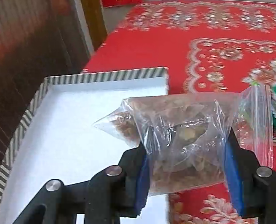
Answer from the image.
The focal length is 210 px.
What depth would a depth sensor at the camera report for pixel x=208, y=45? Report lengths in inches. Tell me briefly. The camera sees pixel x=208, y=45 at a depth of 15.7 inches.
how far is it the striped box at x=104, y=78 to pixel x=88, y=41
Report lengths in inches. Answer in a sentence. The actual distance between the striped box at x=104, y=78 and pixel x=88, y=41 is close to 19.5 inches.
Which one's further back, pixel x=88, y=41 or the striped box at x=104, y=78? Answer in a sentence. Measured from the camera, the farther of pixel x=88, y=41 and the striped box at x=104, y=78 is pixel x=88, y=41.
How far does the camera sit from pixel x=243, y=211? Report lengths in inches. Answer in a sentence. In this image, the depth of pixel x=243, y=211 is roughly 2.5 inches.
